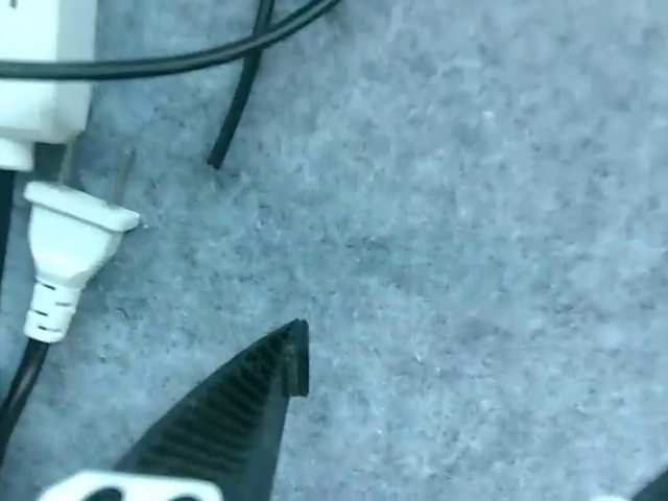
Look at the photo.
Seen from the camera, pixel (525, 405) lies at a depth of 5.2 inches.
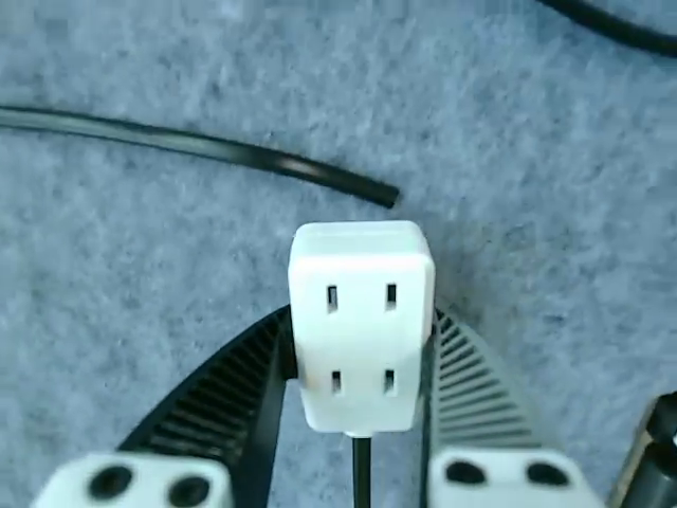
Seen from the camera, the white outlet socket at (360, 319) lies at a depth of 4.3 inches.
